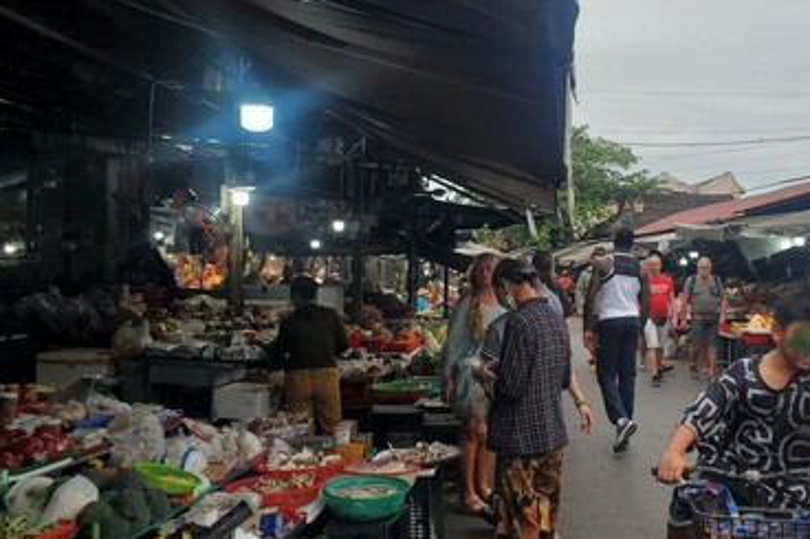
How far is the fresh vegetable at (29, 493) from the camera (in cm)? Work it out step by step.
Endpoints: (4, 496), (49, 496)
True span ≈ 22.7 cm
Apparent span = 49 − 4 = 45 px
Focal length ≈ 800 px
Depth = focal length × true span ÷ apparent span = 800 × 22.7 ÷ 45 = 403.6 cm
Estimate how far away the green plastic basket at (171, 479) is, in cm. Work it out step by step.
Endpoints: (131, 466), (197, 489)
True span ≈ 38.8 cm
Apparent span = √((197 − 131)² + (489 − 466)²) = 70 px
Depth = focal length × true span ÷ apparent span = 800 × 38.8 ÷ 70 = 443.4 cm
